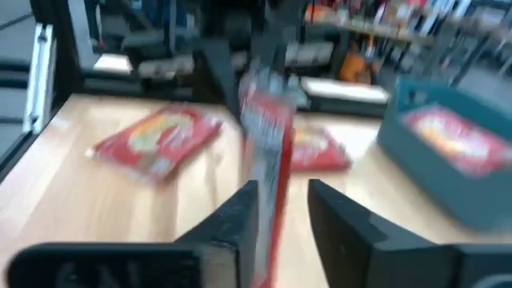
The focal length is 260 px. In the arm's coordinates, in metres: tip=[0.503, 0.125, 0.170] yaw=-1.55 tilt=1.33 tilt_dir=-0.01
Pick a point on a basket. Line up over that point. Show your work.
Basket: pixel (400, 137)
Going straight down, the gripper lands: below the picture
Error right in the picture ~ 0.255 m
Error up in the picture ~ 0.293 m
Picture right, in the arm's axes = (cos(yaw), sin(yaw)) = (cos(-1.55), sin(-1.55)) = (0.021, -1.000)
Picture up, in the arm's axes = (-sin(yaw), cos(yaw)) = (1.000, 0.021)
Move = error right * picture right + error up * picture up = 0.255 * (0.021, -1.000) + 0.293 * (1.000, 0.021) = (0.298, -0.249) m
Target = tip + move = (0.503, 0.125) + (0.298, -0.249) = (0.801, -0.124) m
Distance to move = sqrt(0.298**2 + (-0.249)**2) = 0.388 m
Lined up to begin with (within 0.02 m)? 0.388 >= 0.02, so no
